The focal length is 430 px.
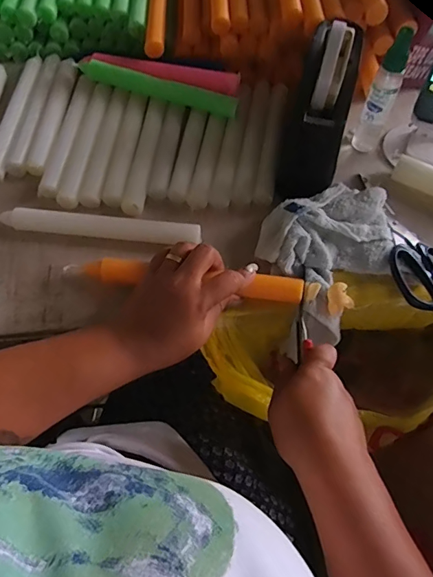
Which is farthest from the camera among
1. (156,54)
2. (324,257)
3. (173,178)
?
(156,54)

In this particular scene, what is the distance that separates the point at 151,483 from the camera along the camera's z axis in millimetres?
246

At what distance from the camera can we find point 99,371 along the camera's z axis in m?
0.34

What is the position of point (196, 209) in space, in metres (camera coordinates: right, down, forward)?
(-0.022, -0.085, 0.466)

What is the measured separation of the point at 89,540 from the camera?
20.7cm

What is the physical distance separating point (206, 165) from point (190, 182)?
3.3 centimetres

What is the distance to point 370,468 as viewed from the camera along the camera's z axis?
31.4cm

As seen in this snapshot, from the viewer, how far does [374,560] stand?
0.28 meters

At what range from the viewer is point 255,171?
0.48 metres

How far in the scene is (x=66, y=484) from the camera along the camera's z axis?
242 mm

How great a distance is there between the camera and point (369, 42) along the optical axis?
0.52m

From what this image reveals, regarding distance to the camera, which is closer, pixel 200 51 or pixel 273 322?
pixel 273 322

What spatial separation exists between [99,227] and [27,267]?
0.265 ft

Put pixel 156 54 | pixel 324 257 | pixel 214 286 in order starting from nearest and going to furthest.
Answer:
1. pixel 214 286
2. pixel 324 257
3. pixel 156 54

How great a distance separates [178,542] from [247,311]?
23.7cm

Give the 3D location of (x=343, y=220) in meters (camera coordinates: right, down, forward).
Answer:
(0.125, -0.067, 0.428)

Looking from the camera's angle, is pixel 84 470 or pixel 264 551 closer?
pixel 264 551

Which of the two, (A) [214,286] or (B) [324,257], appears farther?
(B) [324,257]

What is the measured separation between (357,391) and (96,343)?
0.32m

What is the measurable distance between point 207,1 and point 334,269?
388 mm

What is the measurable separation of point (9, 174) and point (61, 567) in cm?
40.9

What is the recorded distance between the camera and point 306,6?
0.49 m

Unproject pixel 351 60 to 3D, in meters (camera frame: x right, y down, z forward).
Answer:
(0.137, -0.231, 0.439)
